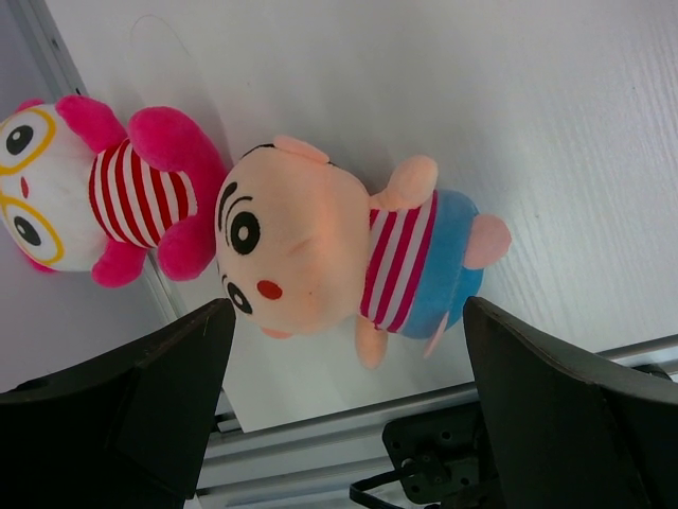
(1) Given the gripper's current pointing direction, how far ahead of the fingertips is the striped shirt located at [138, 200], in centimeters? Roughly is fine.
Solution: 12 centimeters
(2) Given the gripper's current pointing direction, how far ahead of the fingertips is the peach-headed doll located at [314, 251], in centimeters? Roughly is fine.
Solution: 6 centimeters
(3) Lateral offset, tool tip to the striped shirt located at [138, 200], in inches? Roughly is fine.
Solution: left: 5 inches
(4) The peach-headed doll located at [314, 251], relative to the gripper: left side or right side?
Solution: left
